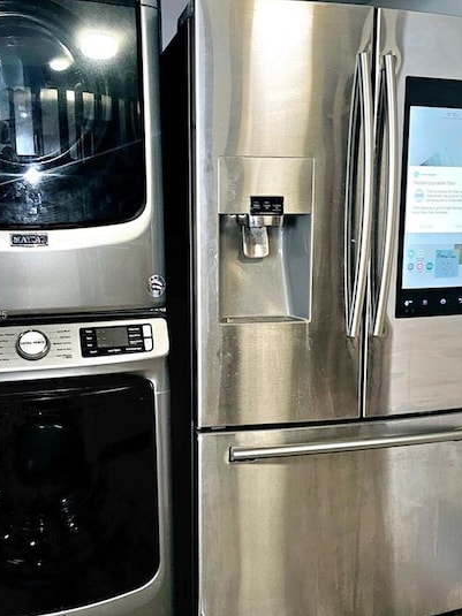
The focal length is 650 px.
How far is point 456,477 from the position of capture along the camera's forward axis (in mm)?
1941

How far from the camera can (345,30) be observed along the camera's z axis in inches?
65.1

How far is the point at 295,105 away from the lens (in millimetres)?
1645

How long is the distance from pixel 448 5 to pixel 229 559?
1.87 metres

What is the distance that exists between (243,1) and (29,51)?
53 cm

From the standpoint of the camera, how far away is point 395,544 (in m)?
1.90

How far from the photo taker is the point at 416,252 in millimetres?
1802

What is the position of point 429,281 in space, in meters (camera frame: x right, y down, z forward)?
(0.56, -0.07, 1.83)

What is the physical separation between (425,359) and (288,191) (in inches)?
25.1

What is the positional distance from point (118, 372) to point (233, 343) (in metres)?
0.31

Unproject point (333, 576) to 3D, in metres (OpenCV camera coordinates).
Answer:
(0.30, 0.78, 1.86)

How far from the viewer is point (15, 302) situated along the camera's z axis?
1555 millimetres

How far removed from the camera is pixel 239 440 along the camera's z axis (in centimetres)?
173

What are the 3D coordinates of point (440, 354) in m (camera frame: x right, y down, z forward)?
(0.61, 0.13, 1.87)

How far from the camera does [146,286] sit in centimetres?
165

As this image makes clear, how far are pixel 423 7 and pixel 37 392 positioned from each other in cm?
185

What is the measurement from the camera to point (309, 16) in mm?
1619

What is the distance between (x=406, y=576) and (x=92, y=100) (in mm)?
1602
